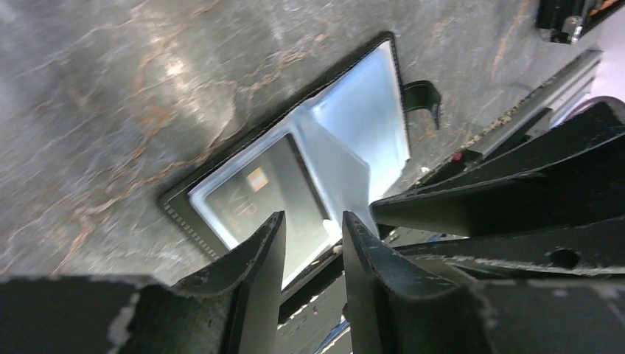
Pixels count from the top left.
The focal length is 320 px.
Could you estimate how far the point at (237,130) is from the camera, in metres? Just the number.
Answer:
0.150
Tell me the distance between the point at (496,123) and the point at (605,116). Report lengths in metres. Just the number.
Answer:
0.229
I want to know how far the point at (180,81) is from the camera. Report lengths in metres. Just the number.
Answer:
0.126
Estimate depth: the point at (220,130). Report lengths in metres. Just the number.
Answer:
0.144
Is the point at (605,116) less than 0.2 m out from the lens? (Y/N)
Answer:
Y.
